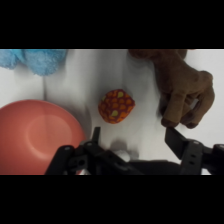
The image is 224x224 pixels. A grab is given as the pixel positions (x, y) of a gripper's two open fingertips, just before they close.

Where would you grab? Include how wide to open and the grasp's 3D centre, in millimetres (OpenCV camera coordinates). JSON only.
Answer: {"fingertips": [[97, 117], [133, 92]], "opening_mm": 90, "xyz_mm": [5, -17, 247]}

